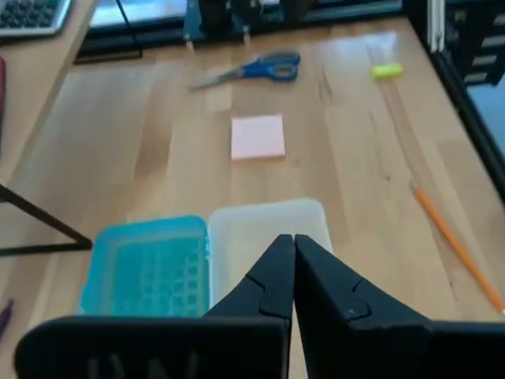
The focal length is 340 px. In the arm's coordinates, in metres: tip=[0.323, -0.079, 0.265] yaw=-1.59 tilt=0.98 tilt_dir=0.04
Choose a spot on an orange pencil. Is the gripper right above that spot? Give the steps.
Orange pencil: pixel (430, 210)
Spot straight below the gripper: (295, 377)
Error right in the image ≈ 0.172 m
Error up in the image ≈ 0.175 m
Image right, in the arm's axes = (cos(yaw), sin(yaw)) = (cos(-1.59), sin(-1.59)) = (-0.019, -1.000)
Image up, in the arm's axes = (-sin(yaw), cos(yaw)) = (1.000, -0.019)
Move = error right × image right + error up × image up = 0.172 × (-0.019, -1.000) + 0.175 × (1.000, -0.019) = (0.172, -0.175) m
New position = tip + move = (0.323, -0.079) + (0.172, -0.175) = (0.495, -0.254) m
Distance to move = √(0.172² + (-0.175)²) = 0.245 m
Lined up (within 0.02 m)? 0.245 ≥ 0.02, so no
